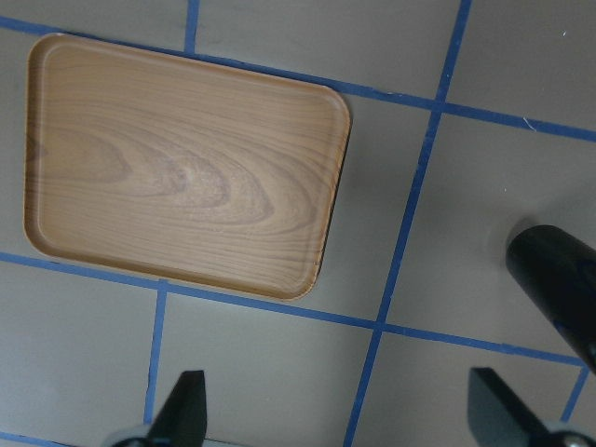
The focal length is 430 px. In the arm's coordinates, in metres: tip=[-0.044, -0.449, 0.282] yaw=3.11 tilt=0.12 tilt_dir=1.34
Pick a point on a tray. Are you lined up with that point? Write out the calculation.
Tray: pixel (179, 168)
Spot straight below the gripper: (320, 216)
Error right in the picture ~ -0.143 m
Error up in the picture ~ 0.053 m
Picture right, in the arm's axes = (cos(yaw), sin(yaw)) = (cos(3.11), sin(3.11)) = (-1.000, 0.032)
Picture up, in the arm's axes = (-sin(yaw), cos(yaw)) = (-0.032, -1.000)
Move = error right * picture right + error up * picture up = -0.143 * (-1.000, 0.032) + 0.053 * (-0.032, -1.000) = (0.141, -0.058) m
Goal = tip + move = (-0.044, -0.449) + (0.141, -0.058) = (0.097, -0.507) m
Length of the move = sqrt(0.141**2 + (-0.058)**2) = 0.152 m
Lined up (within 0.02 m)? 0.152 >= 0.02, so no
